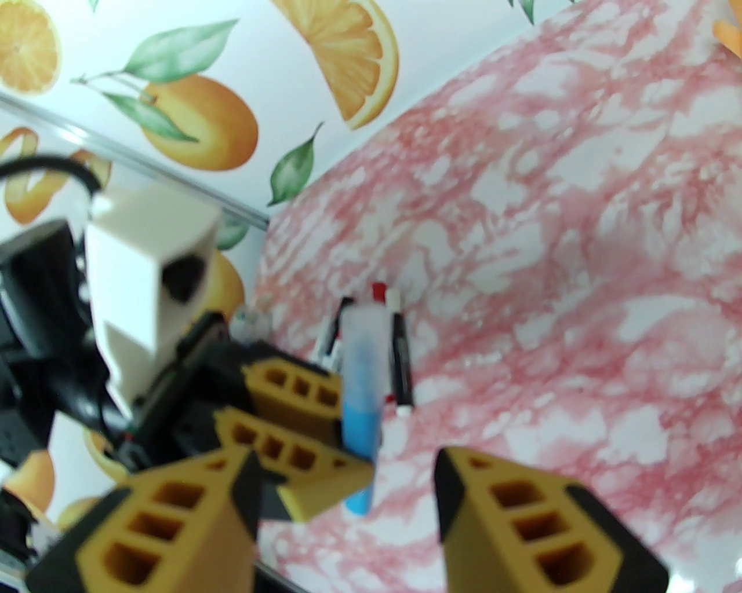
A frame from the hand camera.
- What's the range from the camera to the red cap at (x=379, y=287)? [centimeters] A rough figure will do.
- roughly 45 centimeters
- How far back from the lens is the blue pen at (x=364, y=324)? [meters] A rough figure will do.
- roughly 0.11 meters
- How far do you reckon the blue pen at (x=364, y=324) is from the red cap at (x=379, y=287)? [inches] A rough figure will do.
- roughly 13 inches
